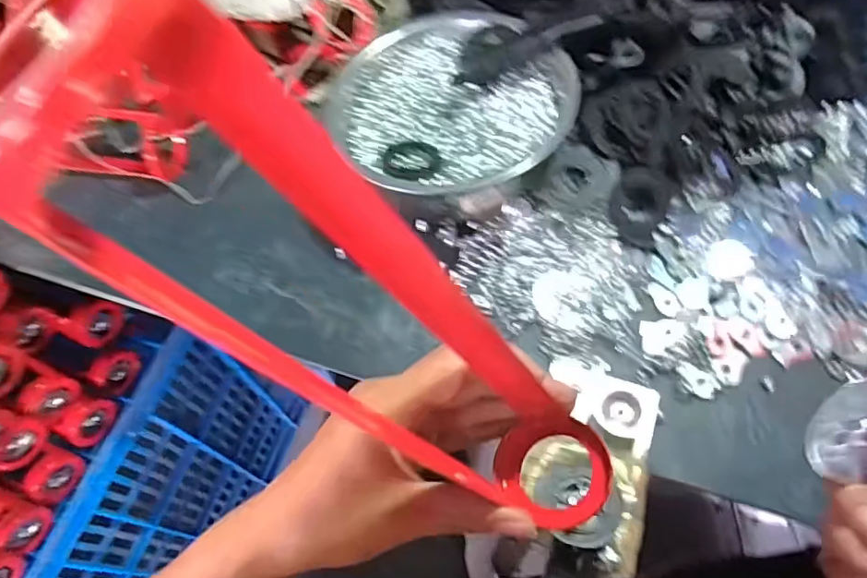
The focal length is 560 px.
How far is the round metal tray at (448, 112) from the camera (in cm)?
43.6
